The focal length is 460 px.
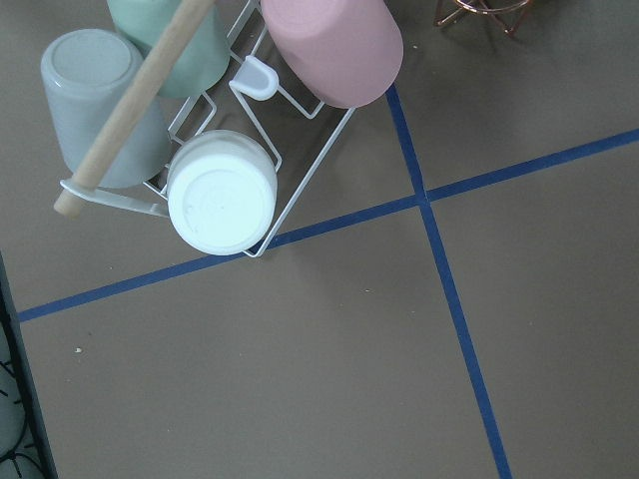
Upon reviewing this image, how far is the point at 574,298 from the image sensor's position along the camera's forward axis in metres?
0.383

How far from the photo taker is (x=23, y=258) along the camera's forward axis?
1.470 ft

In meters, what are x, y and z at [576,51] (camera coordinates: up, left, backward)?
(0.159, -0.214, -0.385)

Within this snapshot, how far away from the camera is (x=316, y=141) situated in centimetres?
41.2

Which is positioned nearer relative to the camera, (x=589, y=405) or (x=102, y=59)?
(x=102, y=59)

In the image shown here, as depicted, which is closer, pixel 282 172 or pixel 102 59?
pixel 102 59

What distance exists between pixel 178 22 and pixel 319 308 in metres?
0.252

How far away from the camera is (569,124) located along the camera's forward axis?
385mm

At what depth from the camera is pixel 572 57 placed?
0.385 metres

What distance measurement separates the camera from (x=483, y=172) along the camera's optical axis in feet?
1.293

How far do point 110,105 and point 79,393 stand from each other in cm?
29.7

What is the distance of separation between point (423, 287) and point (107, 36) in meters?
0.298

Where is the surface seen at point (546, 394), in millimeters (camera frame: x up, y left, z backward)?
(-127, -188, -385)

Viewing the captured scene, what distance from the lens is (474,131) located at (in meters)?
0.395

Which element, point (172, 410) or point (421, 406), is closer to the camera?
point (421, 406)

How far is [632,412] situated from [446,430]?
150mm

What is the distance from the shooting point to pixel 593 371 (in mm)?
381

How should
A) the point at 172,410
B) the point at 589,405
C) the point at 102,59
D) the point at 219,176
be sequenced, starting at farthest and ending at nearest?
1. the point at 172,410
2. the point at 589,405
3. the point at 102,59
4. the point at 219,176

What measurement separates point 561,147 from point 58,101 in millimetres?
373

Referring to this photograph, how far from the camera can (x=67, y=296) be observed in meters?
0.442

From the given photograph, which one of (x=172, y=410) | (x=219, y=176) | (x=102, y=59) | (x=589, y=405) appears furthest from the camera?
(x=172, y=410)

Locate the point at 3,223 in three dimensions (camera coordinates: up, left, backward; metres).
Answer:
(0.019, 0.309, -0.451)

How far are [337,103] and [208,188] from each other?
13.6 centimetres
